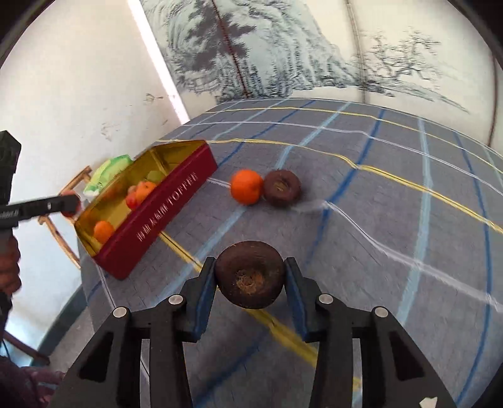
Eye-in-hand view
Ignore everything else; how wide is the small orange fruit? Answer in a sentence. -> The real-world width of the small orange fruit is close to 3.5 centimetres.
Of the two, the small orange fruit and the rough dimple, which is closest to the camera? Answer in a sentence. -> In the comparison between the small orange fruit and the rough dimple, the closer to the camera is the rough dimple.
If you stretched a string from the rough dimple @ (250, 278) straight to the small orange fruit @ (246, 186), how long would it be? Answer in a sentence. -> Going straight from the rough dimple to the small orange fruit covers 11.7 centimetres.
